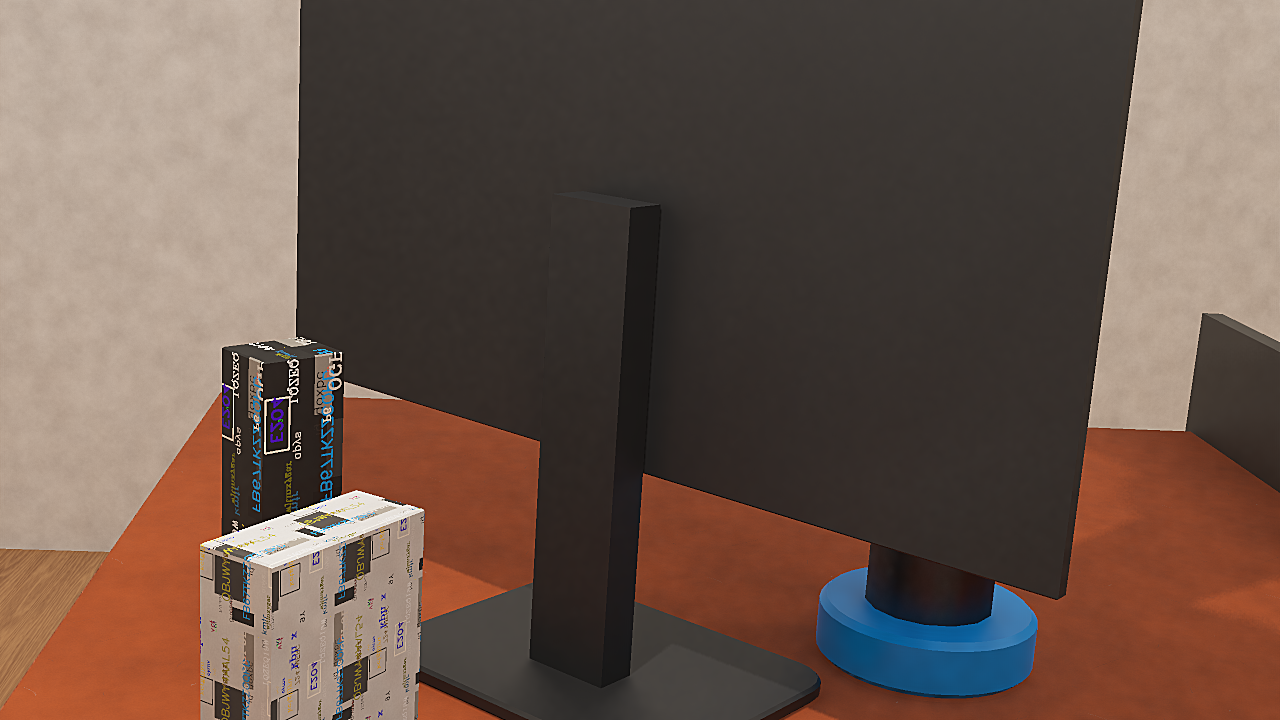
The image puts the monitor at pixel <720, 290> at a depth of 84.5 centimeters.
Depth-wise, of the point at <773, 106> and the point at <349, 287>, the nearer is the point at <773, 106>.
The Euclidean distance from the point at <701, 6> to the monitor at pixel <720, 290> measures 14.6 centimeters.
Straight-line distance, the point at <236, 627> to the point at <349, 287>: 43.6 centimeters.
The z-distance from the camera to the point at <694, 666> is 94.1 centimeters.
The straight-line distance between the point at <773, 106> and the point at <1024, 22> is 14.0 centimeters.
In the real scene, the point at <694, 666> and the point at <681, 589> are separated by 14.6 centimeters, point to point.
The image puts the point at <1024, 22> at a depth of 71.7 centimeters.
